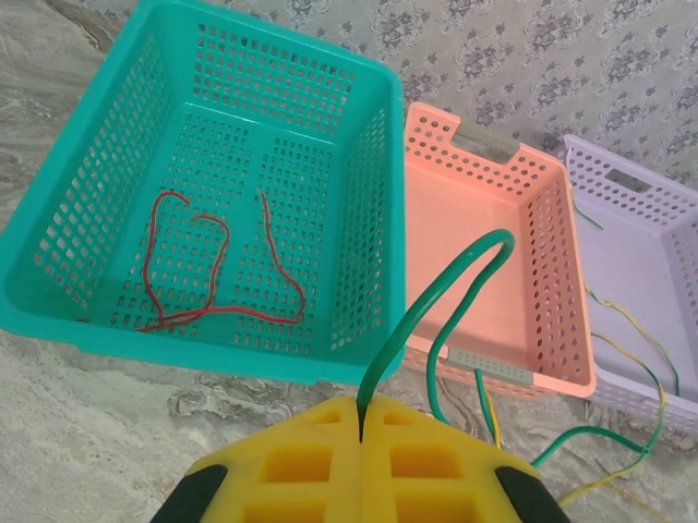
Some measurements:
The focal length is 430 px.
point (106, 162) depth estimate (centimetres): 34.1
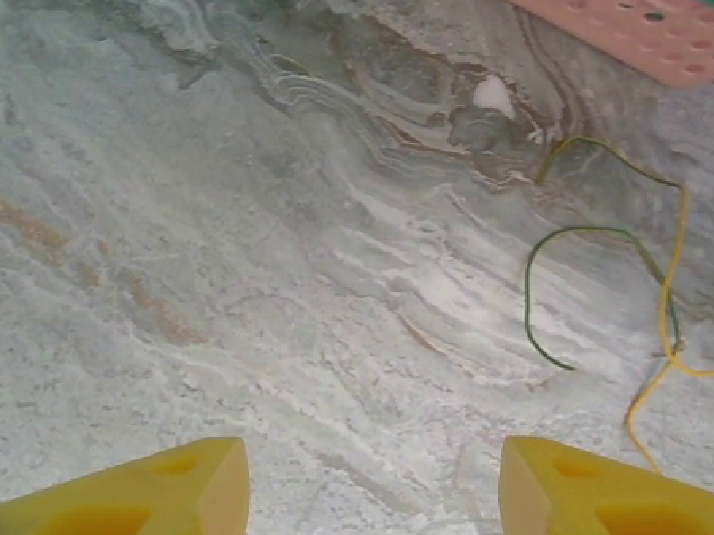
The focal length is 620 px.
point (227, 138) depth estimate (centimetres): 22.3
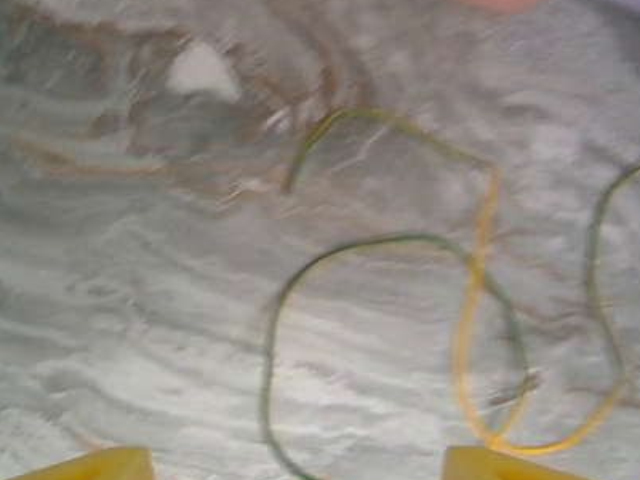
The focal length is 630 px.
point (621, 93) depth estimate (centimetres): 25.3
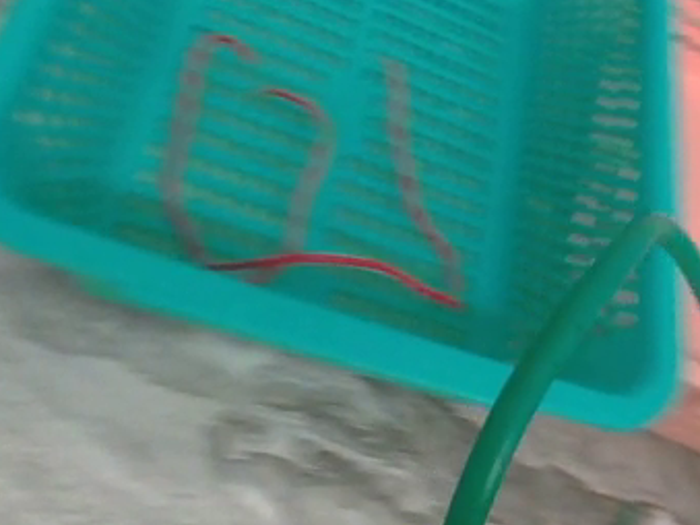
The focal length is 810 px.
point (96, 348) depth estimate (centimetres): 33.7
